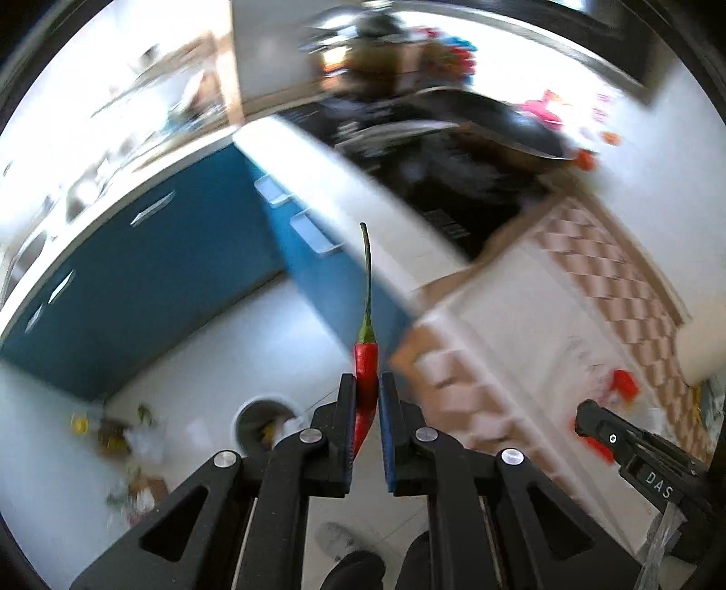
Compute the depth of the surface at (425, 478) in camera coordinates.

59 millimeters

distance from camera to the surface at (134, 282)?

687 millimeters

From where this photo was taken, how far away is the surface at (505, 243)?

396 millimeters

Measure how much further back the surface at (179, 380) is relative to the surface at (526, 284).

649 millimeters

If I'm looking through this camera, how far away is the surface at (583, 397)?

276 millimeters

